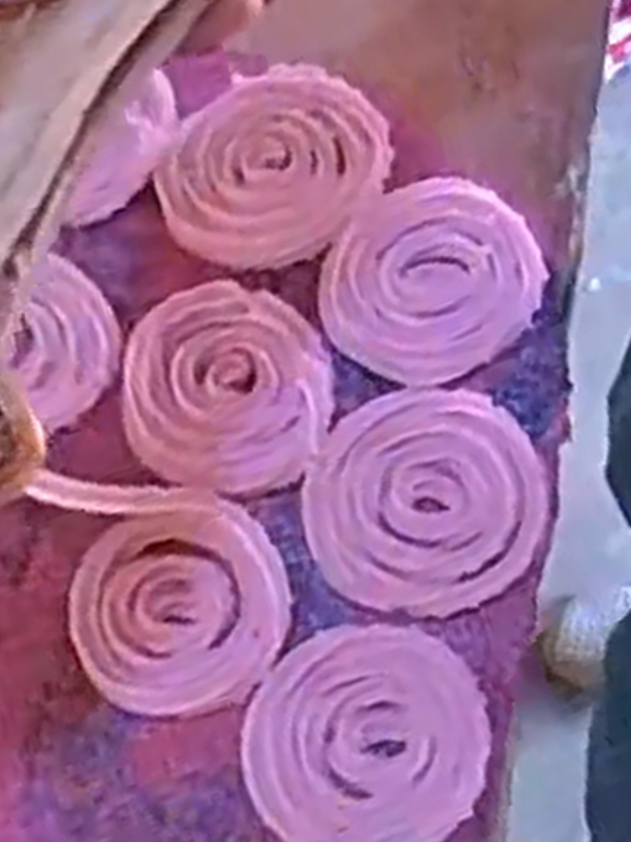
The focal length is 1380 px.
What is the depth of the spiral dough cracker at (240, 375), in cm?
46.8
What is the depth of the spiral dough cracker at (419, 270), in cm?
48.2
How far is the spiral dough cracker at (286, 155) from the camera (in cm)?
49.6
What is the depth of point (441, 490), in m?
0.456
